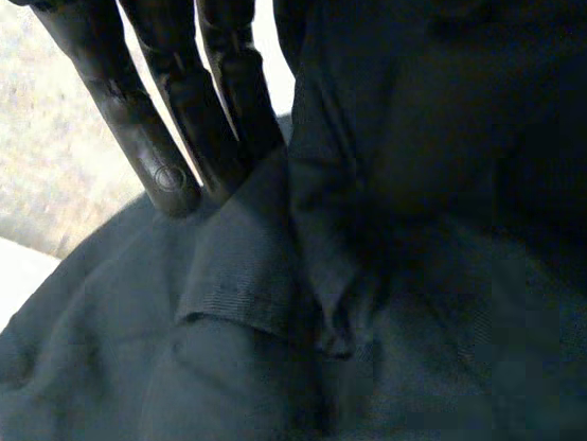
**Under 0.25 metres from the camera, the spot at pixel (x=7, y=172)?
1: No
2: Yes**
1

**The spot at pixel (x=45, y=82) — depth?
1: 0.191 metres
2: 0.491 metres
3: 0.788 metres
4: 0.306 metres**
2

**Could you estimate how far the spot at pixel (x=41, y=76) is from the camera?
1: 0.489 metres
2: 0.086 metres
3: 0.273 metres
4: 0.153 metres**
1

